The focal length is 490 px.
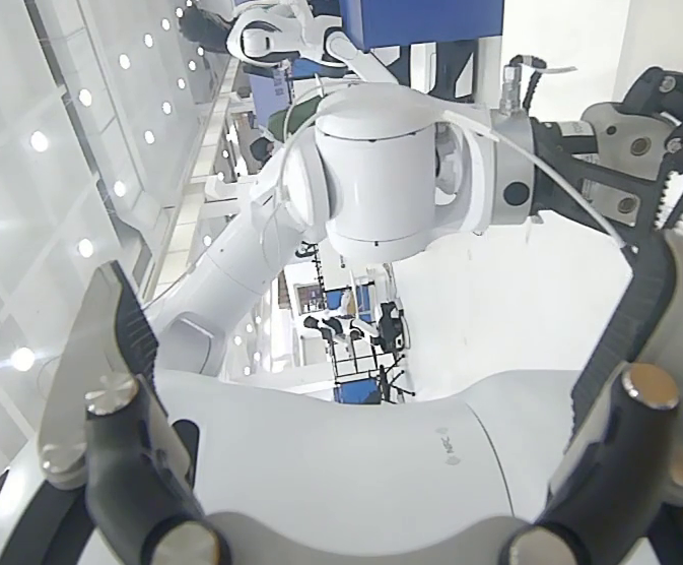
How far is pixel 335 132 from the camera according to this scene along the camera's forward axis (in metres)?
0.28

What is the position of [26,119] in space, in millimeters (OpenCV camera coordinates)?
(-2912, -1520, 4391)

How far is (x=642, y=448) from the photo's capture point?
0.07 m

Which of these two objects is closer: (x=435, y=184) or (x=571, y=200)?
(x=571, y=200)

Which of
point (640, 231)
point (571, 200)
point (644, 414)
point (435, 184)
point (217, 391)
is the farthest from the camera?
point (217, 391)

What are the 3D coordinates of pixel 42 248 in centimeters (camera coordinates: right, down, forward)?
(-282.9, -33.0, 464.3)

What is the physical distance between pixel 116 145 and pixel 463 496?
6162 mm

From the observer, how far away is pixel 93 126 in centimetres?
531.6

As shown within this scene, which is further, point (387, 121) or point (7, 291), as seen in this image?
point (7, 291)

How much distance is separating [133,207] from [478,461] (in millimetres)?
6117

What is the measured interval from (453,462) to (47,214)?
5.26 meters

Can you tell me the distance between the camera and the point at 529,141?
27.5cm

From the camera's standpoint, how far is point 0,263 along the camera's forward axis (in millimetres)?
4155

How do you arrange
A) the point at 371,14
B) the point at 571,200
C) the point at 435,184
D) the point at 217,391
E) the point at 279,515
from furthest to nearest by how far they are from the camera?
1. the point at 371,14
2. the point at 217,391
3. the point at 279,515
4. the point at 435,184
5. the point at 571,200

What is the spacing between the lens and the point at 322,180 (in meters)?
0.30

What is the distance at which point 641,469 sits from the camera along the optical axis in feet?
0.23

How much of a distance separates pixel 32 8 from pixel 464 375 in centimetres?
518.2

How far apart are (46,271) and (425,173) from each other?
5.26 metres

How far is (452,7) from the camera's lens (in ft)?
4.16

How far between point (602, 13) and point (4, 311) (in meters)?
4.88

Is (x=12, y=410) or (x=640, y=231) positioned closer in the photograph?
(x=640, y=231)

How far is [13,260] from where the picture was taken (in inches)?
170.02

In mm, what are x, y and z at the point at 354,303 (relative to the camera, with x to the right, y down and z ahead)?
(166, 159, 4224)
